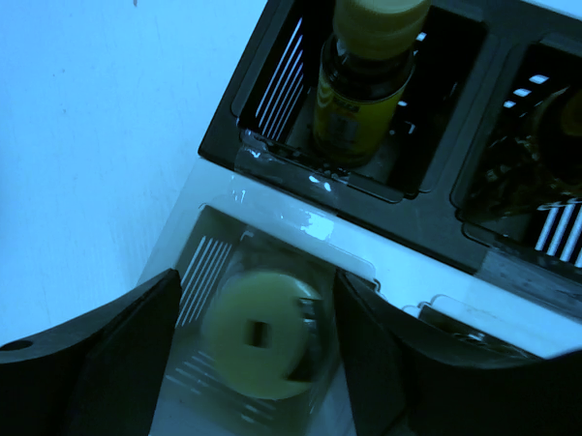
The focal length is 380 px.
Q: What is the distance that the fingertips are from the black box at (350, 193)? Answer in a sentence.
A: Measured at the fingertips, my distance to the black box at (350, 193) is 0.049 meters.
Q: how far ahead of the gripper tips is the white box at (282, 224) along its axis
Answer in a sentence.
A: Along the gripper's pointing direction, the white box at (282, 224) lies ahead of the fingertips by 0.015 meters.
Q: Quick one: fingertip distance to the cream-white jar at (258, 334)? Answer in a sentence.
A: The Euclidean distance from the gripper fingertips to the cream-white jar at (258, 334) is 0.021 meters.
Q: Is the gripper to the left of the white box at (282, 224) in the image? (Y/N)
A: Y
